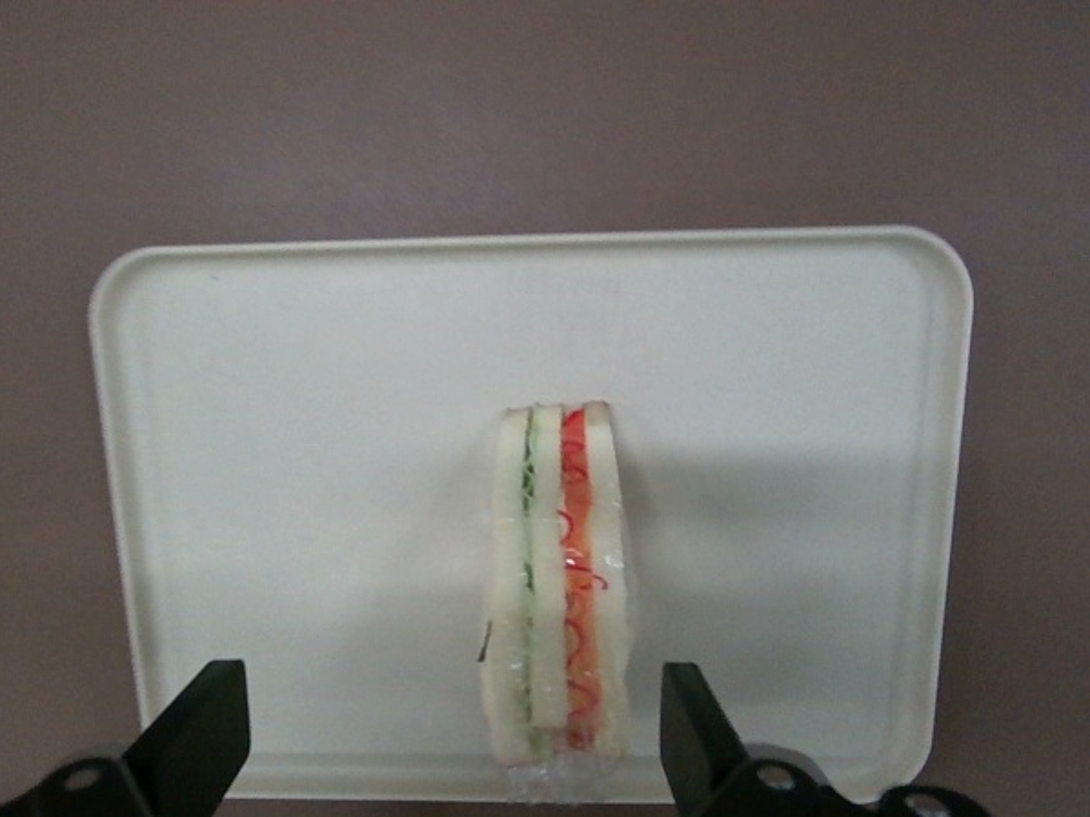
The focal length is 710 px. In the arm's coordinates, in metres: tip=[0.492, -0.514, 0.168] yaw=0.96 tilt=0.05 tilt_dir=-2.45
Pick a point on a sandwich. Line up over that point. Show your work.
Sandwich: at (555, 592)
Spot straight below the gripper: (494, 537)
Error right in the image ≈ 0.023 m
Error up in the image ≈ -0.014 m
Image right, in the arm's axes = (cos(yaw), sin(yaw)) = (cos(0.96), sin(0.96)) = (0.574, 0.819)
Image up, in the arm's axes = (-sin(yaw), cos(yaw)) = (-0.819, 0.574)
Move = error right × image right + error up × image up = 0.023 × (0.574, 0.819) + (-0.014) × (-0.819, 0.574) = (0.025, 0.011) m
Target = tip + move = (0.492, -0.514) + (0.025, 0.011) = (0.517, -0.503) m
Distance to move = √(0.025² + 0.011²) = 0.027 m
Lined up before the move (within 0.02 m)? 0.027 ≥ 0.02, so no
